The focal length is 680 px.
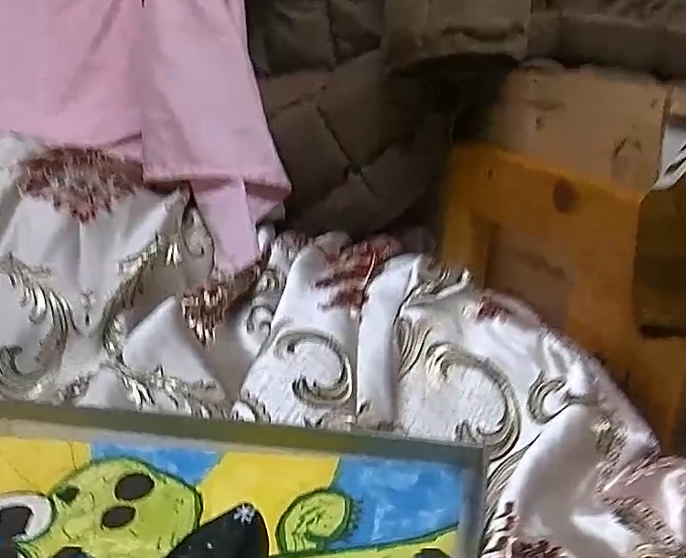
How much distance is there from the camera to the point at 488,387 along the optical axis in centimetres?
35.9

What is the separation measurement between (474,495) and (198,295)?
0.298 m

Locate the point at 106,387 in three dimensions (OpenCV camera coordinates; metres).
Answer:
(-0.159, 0.071, 0.435)

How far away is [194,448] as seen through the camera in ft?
1.169

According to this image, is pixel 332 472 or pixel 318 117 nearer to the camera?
pixel 332 472

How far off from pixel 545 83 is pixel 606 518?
35.4 centimetres

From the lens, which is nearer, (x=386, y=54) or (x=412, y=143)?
(x=386, y=54)

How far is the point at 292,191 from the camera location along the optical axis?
64.2 cm

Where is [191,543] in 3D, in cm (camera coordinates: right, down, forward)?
(-5.3, 9.3, 22.2)

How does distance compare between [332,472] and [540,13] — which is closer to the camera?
[332,472]

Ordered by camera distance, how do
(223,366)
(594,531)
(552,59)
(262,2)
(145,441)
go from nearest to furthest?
(594,531), (145,441), (223,366), (552,59), (262,2)

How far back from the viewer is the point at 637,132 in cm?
41.3

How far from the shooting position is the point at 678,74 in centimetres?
52.0

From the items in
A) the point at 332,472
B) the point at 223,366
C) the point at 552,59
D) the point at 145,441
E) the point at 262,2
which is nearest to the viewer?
the point at 332,472

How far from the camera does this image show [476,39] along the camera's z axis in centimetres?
45.8

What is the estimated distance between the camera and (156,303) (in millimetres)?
529

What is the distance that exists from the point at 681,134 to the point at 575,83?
0.394 feet

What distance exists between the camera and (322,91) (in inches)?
24.10

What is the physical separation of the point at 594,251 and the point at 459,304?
0.312 feet

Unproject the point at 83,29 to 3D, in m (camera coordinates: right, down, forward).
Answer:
(-0.331, -0.347, 0.822)

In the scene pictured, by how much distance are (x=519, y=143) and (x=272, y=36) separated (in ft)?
0.932

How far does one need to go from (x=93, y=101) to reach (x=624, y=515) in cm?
78.4

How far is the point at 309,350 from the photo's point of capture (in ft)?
1.386
